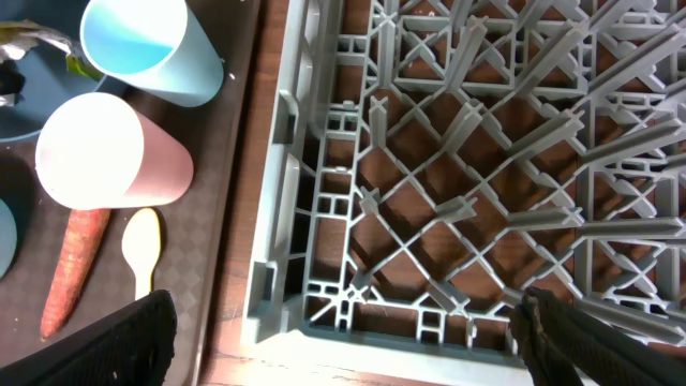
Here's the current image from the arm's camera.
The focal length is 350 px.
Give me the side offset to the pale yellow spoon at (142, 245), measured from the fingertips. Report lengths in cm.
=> 16.8 centimetres left
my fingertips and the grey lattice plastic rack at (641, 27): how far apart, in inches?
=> approximately 13.0 inches
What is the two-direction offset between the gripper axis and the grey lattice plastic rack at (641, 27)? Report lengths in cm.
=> 23.0 centimetres right; 7.6 centimetres up
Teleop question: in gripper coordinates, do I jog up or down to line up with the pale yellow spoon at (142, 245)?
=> down
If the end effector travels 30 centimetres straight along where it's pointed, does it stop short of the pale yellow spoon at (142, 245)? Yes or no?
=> no
